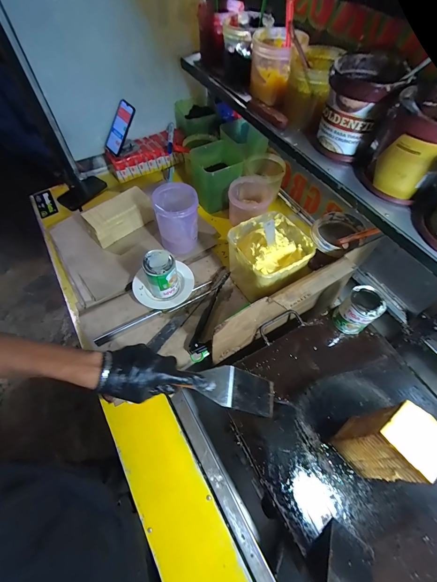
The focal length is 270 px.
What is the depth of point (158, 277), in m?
0.592
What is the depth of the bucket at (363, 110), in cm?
49.0
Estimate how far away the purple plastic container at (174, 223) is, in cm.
70.5
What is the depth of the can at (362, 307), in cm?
60.1
